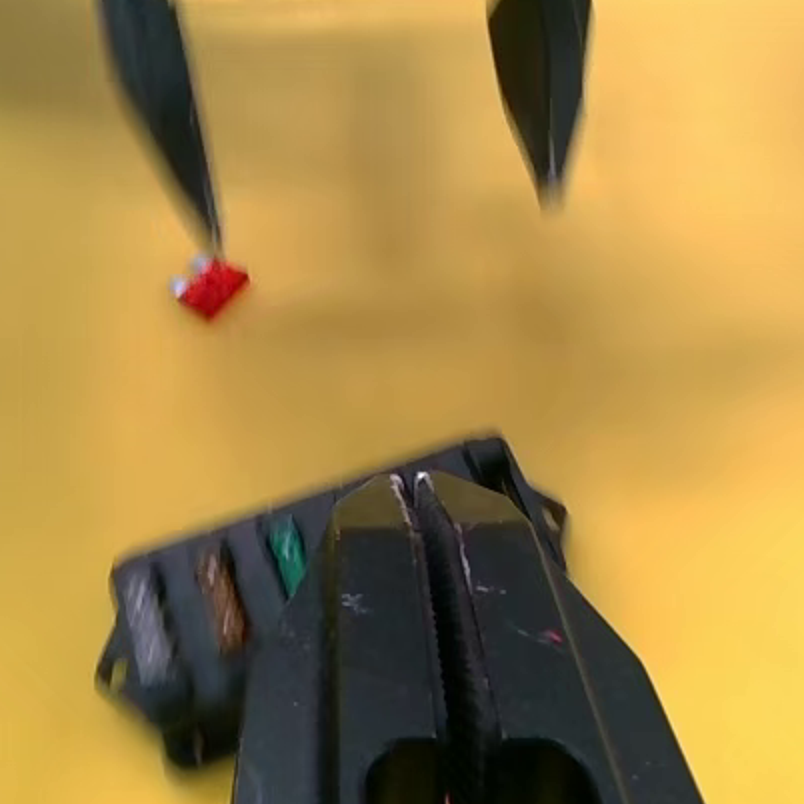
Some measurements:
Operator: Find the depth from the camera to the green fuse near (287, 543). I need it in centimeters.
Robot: 16.4 centimeters
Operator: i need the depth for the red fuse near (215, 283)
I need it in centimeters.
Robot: 22.1 centimeters
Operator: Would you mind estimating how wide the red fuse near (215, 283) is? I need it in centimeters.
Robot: 1.7 centimeters
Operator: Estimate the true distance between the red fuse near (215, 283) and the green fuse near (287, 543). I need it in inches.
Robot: 3.5 inches
